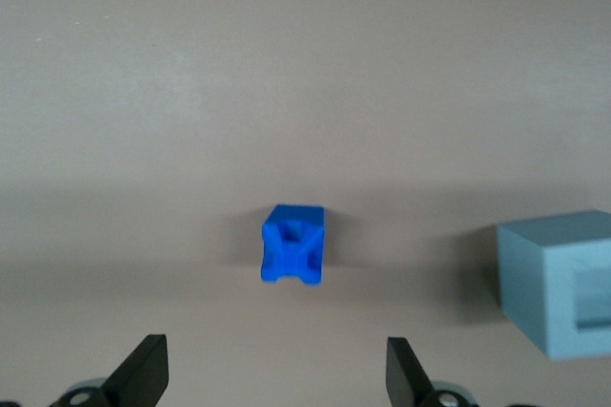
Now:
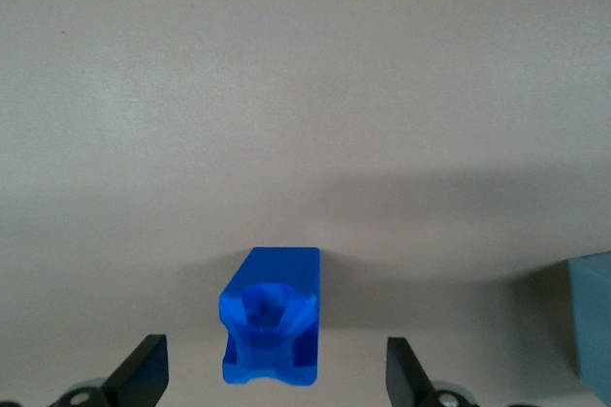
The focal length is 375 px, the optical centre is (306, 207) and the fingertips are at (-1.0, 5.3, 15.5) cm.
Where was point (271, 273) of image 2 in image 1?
[292, 216]
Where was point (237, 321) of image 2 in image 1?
[273, 240]
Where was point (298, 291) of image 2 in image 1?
[313, 223]
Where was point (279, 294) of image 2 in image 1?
[298, 228]
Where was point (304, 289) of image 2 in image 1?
[316, 222]
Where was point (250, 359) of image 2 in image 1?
[281, 264]
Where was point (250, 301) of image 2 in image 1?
[281, 230]
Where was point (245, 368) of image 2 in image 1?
[277, 270]
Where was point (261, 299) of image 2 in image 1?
[286, 232]
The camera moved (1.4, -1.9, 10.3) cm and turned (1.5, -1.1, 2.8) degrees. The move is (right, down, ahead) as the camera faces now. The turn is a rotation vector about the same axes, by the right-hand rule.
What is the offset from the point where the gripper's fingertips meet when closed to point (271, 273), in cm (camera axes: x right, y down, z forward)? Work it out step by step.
Same point in image 1: (292, 216)
Lens distortion: small
Without the rotation = (292, 216) rotated by (-1.5, 1.1, -2.8) degrees = (300, 226)
Disparity in y = 226 - 273 = -47 px
Pixels from centre = 226 - 207 = 19 px
Depth = (focal length × move down - pixels from centre × move ahead) / disparity = (375 × (-1.9) - 19 × 10.3) / (-47) = (-712.5 - 195.7) / (-47) = -908.2 / (-47) = 19.3 cm
Right of the camera = (x - centre x) × depth / focal length = (271 - 306) × 19.3 / 375 = -1.8 cm
Down from the camera = (y - centre y) × depth / focal length = (273 - 207) × 19.3 / 375 = 3.4 cm
Offset = (right, down, depth) - fingertips = (-1.8, 3.4, 19.3) - (-1.0, 5.3, 15.5) = (-0.8, -1.9, 3.8) cm
Between the fingers? no
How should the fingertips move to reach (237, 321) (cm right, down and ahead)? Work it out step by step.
Same point in image 1: (273, 240)
Lens distortion: small
Without the rotation = (273, 240) rotated by (-1.5, 1.1, -2.8) degrees = (282, 251)
Disparity in y = 251 - 321 = -70 px
Pixels from centre = 251 - 207 = 44 px
Depth = (focal length × move down - pixels from centre × move ahead) / disparity = (375 × (-1.9) - 44 × 10.3) / (-70) = (-712.5 - 453.2) / (-70) = -1165.7 / (-70) = 16.7 cm
Right of the camera = (x - centre x) × depth / focal length = (237 - 306) × 16.7 / 375 = -3.1 cm
Down from the camera = (y - centre y) × depth / focal length = (321 - 207) × 16.7 / 375 = 5.1 cm
Offset = (right, down, depth) - fingertips = (-3.1, 5.1, 16.7) - (-1.0, 5.3, 15.5) = (-2.1, -0.2, 1.2) cm
Between the fingers? maybe
